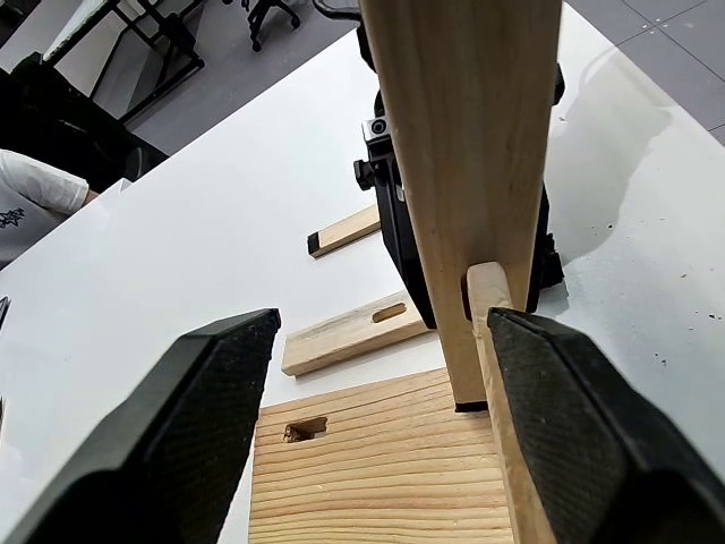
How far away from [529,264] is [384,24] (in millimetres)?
87

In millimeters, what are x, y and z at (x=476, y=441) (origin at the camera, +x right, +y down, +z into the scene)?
(59, 83, 195)

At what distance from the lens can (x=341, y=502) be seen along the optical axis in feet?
0.690

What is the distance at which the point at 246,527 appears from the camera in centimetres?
25.3

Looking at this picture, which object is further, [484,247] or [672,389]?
[672,389]

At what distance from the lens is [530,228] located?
0.370 ft

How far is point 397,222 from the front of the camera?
0.167m

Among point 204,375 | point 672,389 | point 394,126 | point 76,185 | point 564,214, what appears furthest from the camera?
point 76,185

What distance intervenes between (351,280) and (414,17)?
24.1 centimetres

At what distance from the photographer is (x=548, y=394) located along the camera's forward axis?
0.221 ft

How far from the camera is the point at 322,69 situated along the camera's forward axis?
0.502 meters

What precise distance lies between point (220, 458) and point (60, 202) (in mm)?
1094

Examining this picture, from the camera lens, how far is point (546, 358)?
6.8 centimetres

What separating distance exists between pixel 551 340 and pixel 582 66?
362mm

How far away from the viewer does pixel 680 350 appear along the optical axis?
0.624 feet

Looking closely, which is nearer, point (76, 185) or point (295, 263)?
point (295, 263)

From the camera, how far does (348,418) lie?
0.233 meters

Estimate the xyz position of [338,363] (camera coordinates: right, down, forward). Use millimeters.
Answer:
(-28, 56, 278)

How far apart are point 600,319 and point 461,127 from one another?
18.2 cm

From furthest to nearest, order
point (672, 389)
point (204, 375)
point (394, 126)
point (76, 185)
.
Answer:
point (76, 185) → point (672, 389) → point (394, 126) → point (204, 375)

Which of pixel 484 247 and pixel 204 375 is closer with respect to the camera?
pixel 204 375

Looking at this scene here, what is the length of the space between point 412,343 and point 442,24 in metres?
0.208

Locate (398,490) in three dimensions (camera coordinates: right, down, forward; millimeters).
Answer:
(15, 114, 200)
